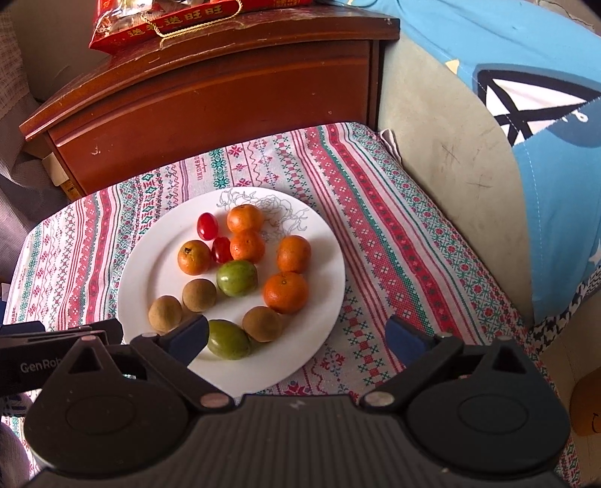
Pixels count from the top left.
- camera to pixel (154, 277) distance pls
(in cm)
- Roughly 24.2 centimetres.
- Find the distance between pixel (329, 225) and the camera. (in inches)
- Maybe 10.5 inches.
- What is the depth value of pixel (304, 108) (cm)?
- The camera is 32.3 centimetres from pixel (304, 108).
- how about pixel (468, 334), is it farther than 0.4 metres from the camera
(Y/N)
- N
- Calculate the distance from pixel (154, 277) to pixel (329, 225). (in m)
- About 0.176 metres apart.
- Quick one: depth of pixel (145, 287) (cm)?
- Estimated at 23.3 centimetres.
